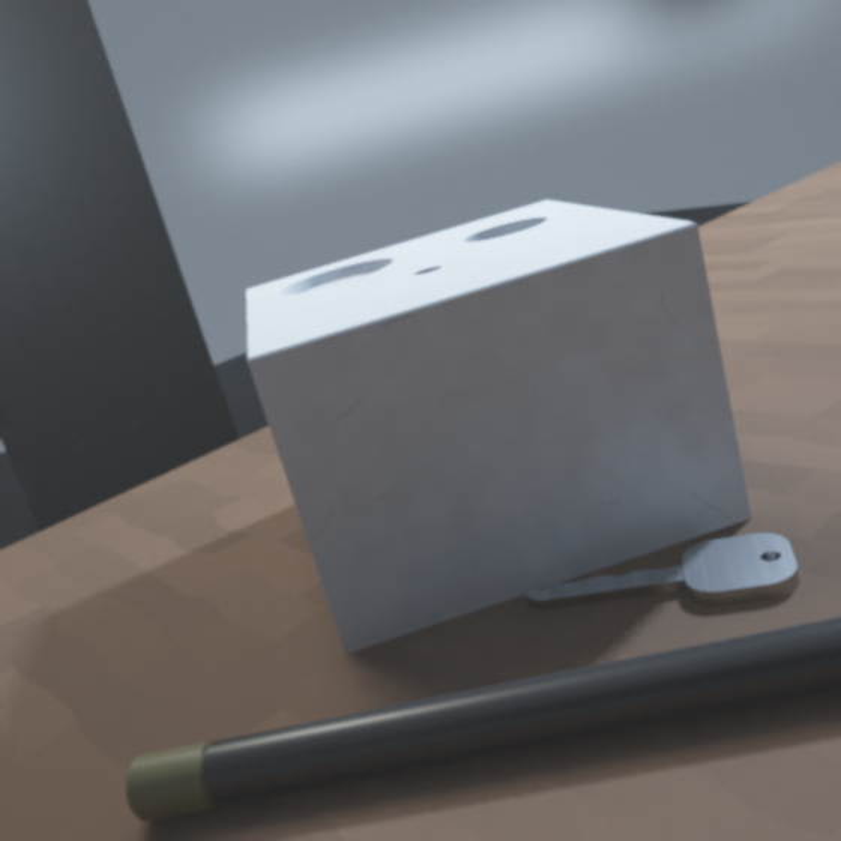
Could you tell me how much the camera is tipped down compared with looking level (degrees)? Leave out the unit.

17

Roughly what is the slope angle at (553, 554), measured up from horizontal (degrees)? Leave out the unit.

90

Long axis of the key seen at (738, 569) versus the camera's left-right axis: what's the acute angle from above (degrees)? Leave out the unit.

11

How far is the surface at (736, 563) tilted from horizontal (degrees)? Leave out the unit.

0

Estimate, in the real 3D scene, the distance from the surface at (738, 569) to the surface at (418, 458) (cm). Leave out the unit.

6.6

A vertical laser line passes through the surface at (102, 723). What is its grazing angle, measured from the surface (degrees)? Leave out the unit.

90

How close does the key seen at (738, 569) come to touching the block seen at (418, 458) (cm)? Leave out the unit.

0.5

